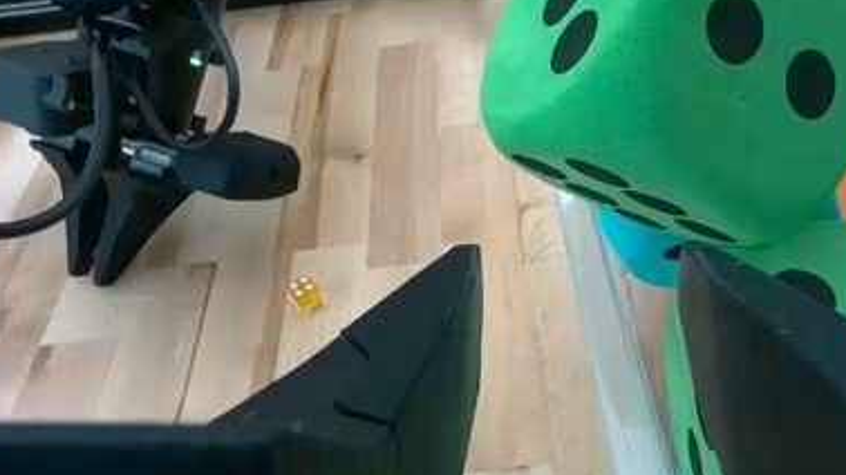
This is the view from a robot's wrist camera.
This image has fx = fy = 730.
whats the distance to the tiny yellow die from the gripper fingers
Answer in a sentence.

It's 31.8 centimeters.

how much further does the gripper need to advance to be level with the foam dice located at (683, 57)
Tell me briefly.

Roughly 5.9 centimeters ahead of the tips.

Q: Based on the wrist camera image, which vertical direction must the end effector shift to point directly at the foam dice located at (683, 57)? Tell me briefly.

Up, as the camera sees it.

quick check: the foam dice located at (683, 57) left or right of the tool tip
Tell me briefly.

Confirmed: right.

